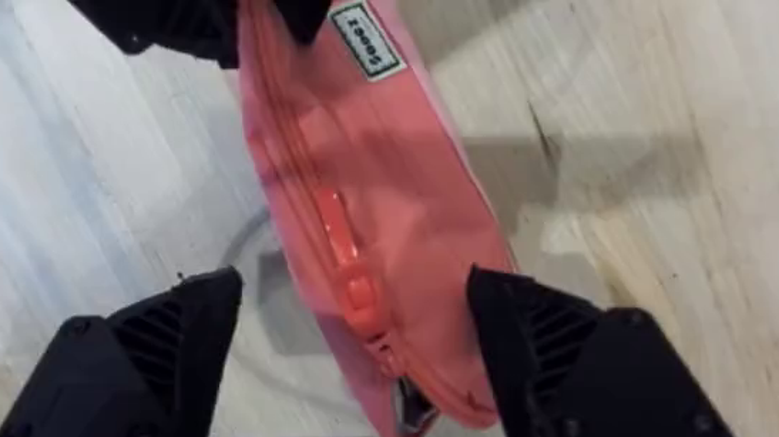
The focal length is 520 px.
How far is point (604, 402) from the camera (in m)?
0.11
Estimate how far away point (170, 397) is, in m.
0.13
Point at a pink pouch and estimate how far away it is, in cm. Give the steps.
Location: (388, 227)
Opposite edges: (299, 46), (477, 427)
Size in the image = sqrt((477 - 299)**2 + (427 - 46)**2) = 421 px
Actual size ~ 16.7 cm
Depth = focal length * actual size / size in the image = 520 * 16.7 / 421 = 20.6 cm
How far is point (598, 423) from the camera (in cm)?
10.8
